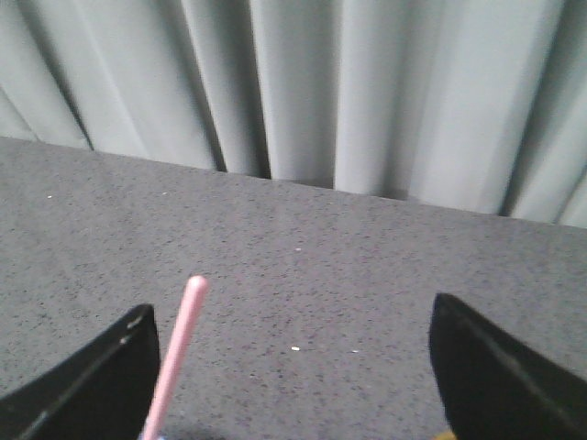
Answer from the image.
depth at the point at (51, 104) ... 602 millimeters
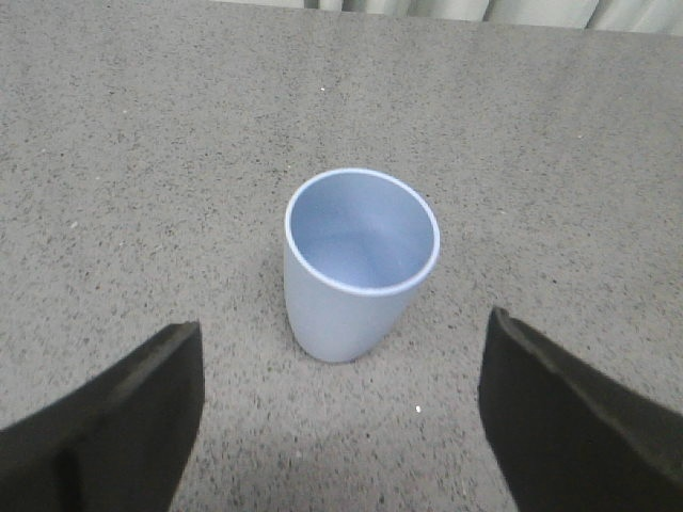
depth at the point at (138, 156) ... 402 millimeters
